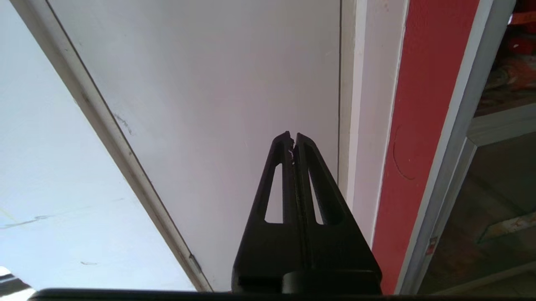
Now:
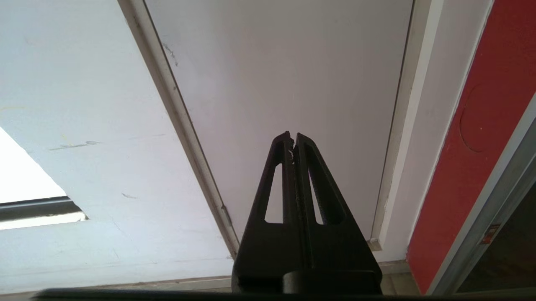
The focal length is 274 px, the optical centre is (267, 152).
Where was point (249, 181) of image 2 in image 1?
[214, 227]
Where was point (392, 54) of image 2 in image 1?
[329, 103]
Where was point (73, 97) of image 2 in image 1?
[17, 175]
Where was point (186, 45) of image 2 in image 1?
[138, 114]
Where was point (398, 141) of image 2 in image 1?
[345, 172]
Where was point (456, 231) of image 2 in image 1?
[405, 246]
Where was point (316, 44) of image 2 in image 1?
[262, 101]
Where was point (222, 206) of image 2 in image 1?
[190, 255]
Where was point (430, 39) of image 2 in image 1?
[358, 90]
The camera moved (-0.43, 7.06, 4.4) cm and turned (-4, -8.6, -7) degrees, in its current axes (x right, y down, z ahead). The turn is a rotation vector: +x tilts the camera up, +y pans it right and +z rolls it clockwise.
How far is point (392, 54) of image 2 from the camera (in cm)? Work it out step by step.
Same point in image 1: (329, 103)
Lens distortion: small
Without the rotation = (329, 103) rotated by (4, 8.6, 7) degrees = (383, 91)
Shift in y = 91 - 54 = 37 px
Pixels from centre = 91 - 152 = -61 px
Depth = (focal length * move down - pixels from centre * move ahead) / shift = (274 * 7.06 - (-61) * 4.4) / 37 = (1934.44 - (-268.4)) / 37 = 2202.84 / 37 = 59.5 cm
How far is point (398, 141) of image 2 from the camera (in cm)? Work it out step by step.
Same point in image 1: (345, 172)
Lens distortion: small
Without the rotation = (345, 172) rotated by (4, 8.6, 7) degrees = (389, 166)
Shift in y = 166 - 141 = 25 px
Pixels from centre = 166 - 152 = 14 px
Depth = (focal length * move down - pixels from centre * move ahead) / shift = (274 * 7.06 - 14 * 4.4) / 25 = (1934.44 - 61.6) / 25 = 1872.84 / 25 = 74.9 cm
